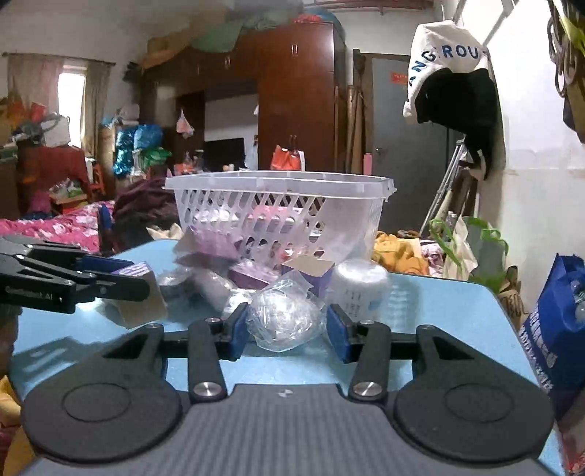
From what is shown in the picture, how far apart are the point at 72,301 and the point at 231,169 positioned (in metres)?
2.928

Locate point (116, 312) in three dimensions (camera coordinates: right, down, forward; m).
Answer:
(-0.185, 0.072, 0.243)

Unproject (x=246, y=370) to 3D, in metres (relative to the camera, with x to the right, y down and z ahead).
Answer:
(-0.032, 0.093, 0.185)

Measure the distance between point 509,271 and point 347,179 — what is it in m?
0.785

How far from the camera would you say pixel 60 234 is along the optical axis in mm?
1119

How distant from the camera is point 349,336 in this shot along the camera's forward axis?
9.5 centimetres

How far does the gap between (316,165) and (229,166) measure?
1.060 metres

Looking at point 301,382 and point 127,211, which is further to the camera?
point 127,211

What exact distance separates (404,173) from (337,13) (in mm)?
2076

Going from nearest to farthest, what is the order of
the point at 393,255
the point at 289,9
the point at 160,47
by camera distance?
the point at 393,255, the point at 289,9, the point at 160,47

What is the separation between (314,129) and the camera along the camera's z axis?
7.654 feet

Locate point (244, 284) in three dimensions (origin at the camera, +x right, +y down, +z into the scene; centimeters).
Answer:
(-4.5, 4.0, 27.1)

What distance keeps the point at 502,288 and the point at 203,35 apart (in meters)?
3.576

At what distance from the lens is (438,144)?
2232mm

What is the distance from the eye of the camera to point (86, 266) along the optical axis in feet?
0.649

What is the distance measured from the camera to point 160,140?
2.924 metres

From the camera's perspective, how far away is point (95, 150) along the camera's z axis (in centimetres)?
285.2

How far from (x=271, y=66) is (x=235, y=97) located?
854 mm

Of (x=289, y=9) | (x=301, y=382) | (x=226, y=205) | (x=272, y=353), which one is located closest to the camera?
(x=301, y=382)

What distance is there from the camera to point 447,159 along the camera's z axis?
224.5cm

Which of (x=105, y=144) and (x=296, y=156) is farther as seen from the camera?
(x=105, y=144)

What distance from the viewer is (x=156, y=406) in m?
0.046

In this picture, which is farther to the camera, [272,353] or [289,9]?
[289,9]
